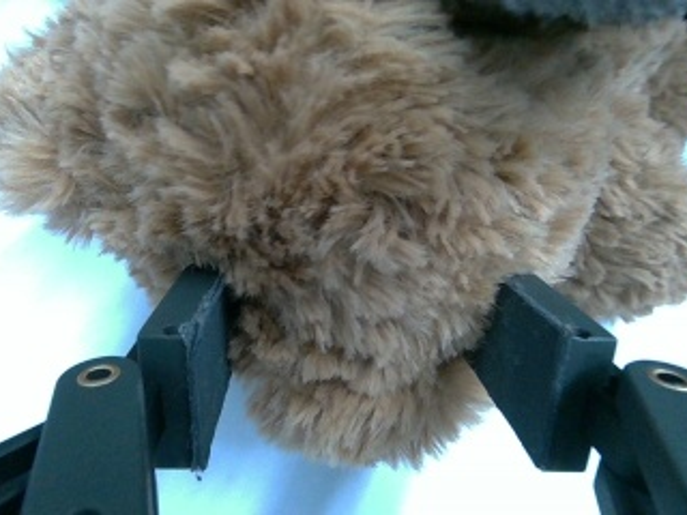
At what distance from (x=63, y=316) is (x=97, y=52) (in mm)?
105

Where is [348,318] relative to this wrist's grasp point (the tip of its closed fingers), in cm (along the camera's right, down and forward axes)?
(-0.1, 0.3, -3.2)

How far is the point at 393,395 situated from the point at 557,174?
50mm

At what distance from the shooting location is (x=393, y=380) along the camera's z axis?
0.09m

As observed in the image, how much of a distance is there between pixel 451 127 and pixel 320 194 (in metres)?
0.02

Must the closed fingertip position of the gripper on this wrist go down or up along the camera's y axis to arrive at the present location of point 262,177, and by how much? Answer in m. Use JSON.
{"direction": "up", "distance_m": 0.021}

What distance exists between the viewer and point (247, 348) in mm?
91

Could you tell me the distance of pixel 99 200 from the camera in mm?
92

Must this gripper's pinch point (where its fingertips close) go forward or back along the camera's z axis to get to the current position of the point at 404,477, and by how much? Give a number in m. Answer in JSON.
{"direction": "forward", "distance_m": 0.037}

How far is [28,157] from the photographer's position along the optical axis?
92 mm

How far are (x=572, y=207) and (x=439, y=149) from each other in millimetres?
33

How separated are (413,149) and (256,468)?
0.11 m

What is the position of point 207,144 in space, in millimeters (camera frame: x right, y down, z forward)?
(-23, -19, 77)

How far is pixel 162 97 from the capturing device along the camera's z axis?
77mm

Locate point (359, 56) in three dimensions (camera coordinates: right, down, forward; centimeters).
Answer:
(0.2, -3.0, 7.1)

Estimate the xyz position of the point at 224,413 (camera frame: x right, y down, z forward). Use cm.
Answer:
(-3.8, 4.9, 14.5)

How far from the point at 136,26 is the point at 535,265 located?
0.08m

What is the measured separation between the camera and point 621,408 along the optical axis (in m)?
0.07

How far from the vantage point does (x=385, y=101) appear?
0.07 m

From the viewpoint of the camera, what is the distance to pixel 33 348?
146mm

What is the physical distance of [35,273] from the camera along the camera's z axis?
0.528ft

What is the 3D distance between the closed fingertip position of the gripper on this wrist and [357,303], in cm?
3.3
